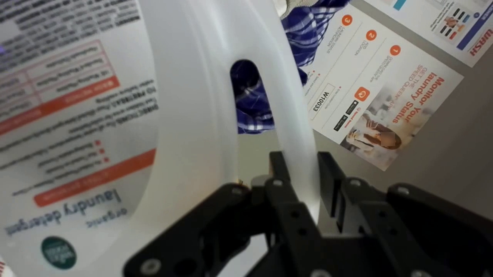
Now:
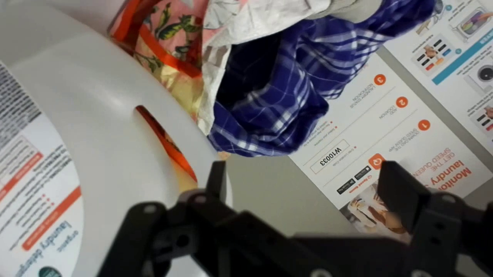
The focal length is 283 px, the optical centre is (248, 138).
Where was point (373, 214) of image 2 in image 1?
[369, 139]
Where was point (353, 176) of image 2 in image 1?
[345, 112]
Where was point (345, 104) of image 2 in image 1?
[322, 51]
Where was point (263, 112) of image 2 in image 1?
[259, 98]
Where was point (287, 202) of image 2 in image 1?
hidden
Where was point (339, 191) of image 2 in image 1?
[335, 128]
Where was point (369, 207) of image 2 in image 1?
[365, 134]
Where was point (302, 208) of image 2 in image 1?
hidden
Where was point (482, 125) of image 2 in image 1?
[445, 36]
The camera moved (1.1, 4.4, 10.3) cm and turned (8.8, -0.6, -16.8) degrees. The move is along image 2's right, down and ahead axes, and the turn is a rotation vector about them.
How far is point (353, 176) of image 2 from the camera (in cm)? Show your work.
Match in image 1: (345, 112)
Lens distortion: small
With the camera's turn undone = (345, 112) rotated by (-8.8, 0.6, 16.8) degrees = (346, 185)
Disparity in y = 185 - 176 = 9 px, too small to triangulate
Depth by eye ≈ 89.3 cm
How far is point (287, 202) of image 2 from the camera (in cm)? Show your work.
Match in image 1: hidden, so can't triangulate
Depth by eye ≈ 94.3 cm
